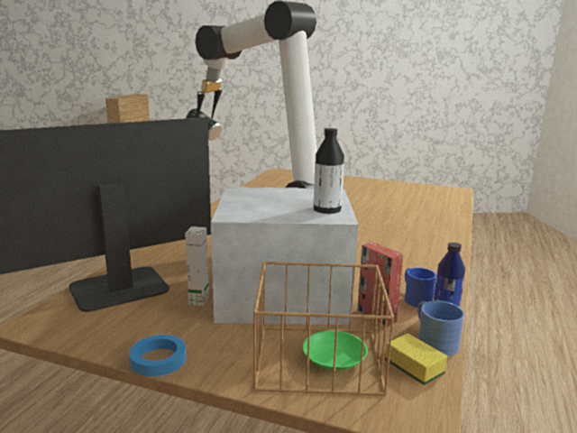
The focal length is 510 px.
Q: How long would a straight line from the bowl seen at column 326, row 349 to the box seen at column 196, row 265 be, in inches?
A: Straight-line distance, the bowl seen at column 326, row 349 to the box seen at column 196, row 265: 14.3in.
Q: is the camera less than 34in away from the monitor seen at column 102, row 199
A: No.
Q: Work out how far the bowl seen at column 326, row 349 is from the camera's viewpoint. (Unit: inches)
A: The scene depth at the bowl seen at column 326, row 349 is 41.8in.
